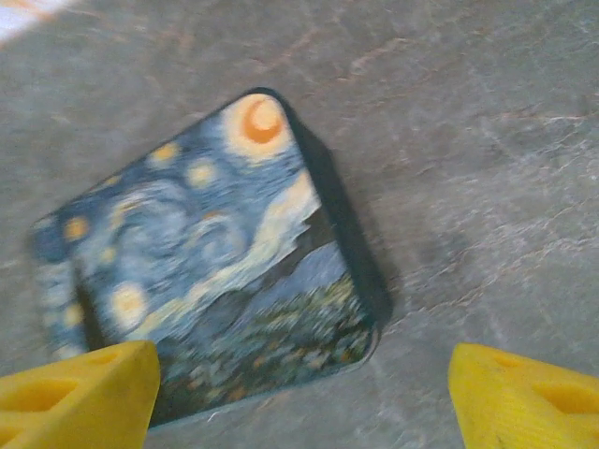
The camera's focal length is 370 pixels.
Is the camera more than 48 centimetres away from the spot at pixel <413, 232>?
No
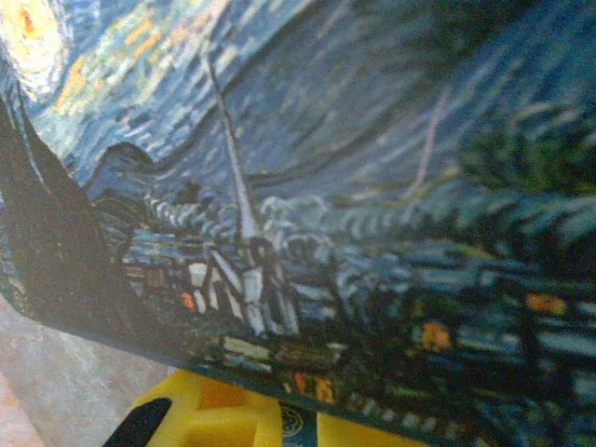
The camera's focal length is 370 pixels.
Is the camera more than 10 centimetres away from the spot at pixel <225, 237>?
No
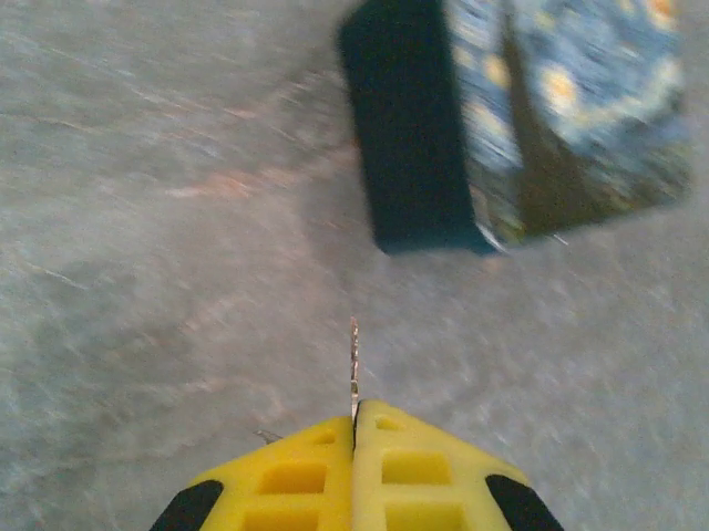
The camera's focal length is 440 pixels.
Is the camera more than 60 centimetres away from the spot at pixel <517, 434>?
No
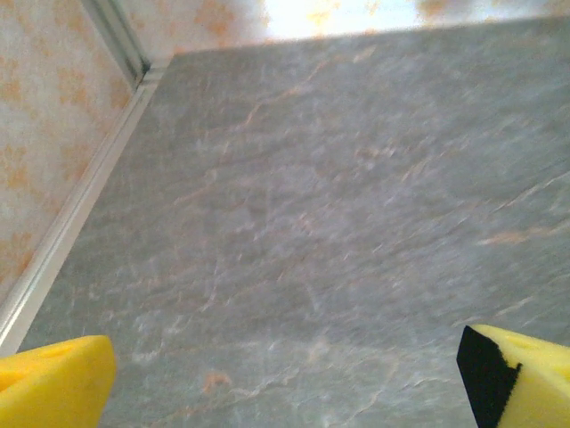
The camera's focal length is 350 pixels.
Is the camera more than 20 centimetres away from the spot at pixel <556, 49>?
Yes
